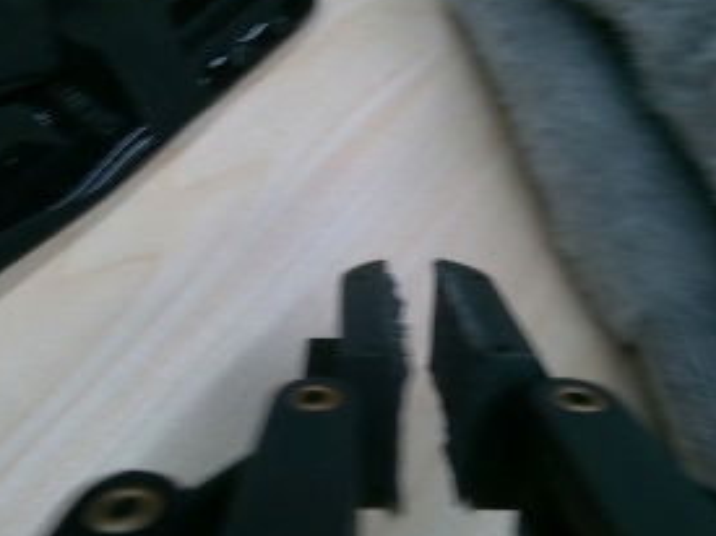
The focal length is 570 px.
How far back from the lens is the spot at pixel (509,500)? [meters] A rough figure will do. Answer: Close to 0.08 m.
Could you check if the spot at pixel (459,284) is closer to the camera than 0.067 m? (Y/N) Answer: N
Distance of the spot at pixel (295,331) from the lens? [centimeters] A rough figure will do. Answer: 14 cm.
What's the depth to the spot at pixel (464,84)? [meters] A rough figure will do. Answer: About 0.18 m.
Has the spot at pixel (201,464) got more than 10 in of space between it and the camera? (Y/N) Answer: N
